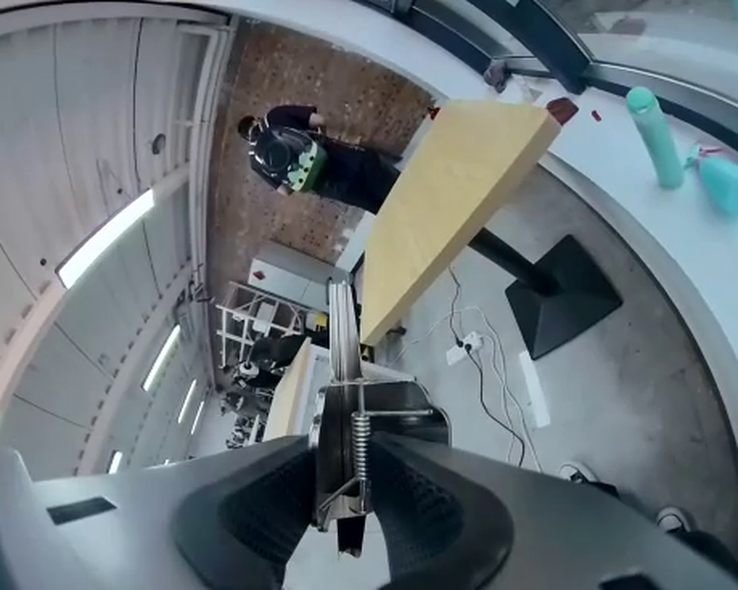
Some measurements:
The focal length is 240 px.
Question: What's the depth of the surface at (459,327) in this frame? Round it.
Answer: 1.42 m

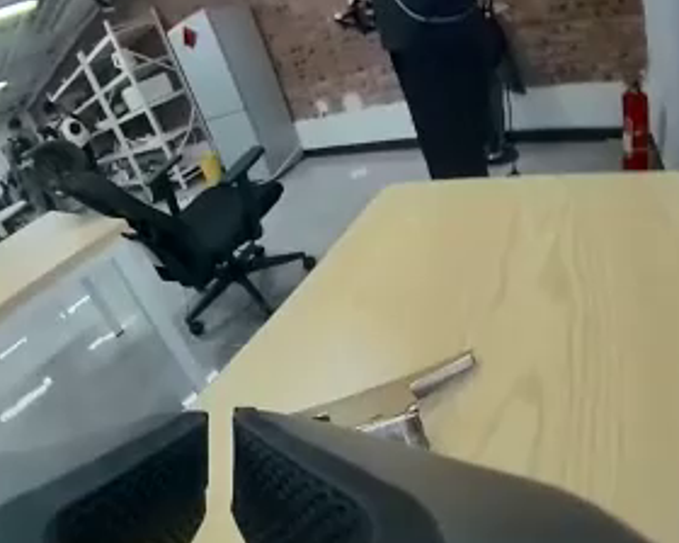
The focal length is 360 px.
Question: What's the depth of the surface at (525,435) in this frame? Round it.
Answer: 0.25 m

